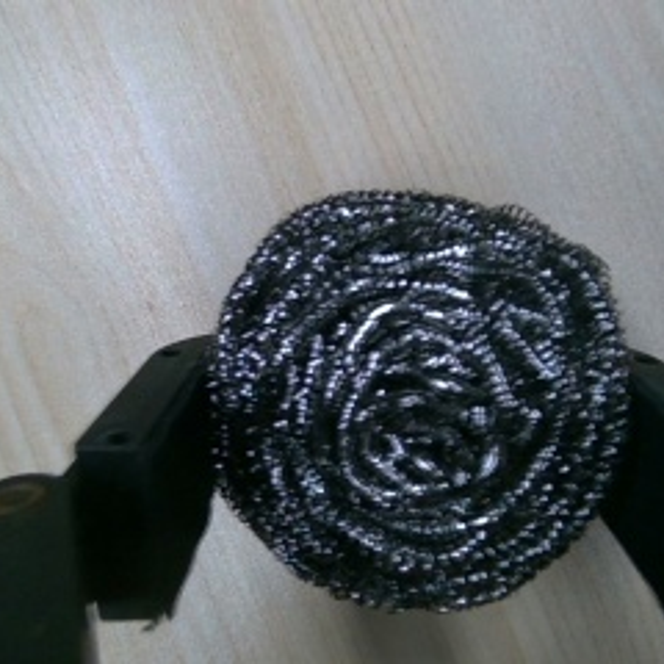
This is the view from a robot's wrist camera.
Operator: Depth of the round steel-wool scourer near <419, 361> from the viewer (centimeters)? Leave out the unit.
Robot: 6.3
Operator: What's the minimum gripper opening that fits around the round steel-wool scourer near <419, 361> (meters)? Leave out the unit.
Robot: 0.046
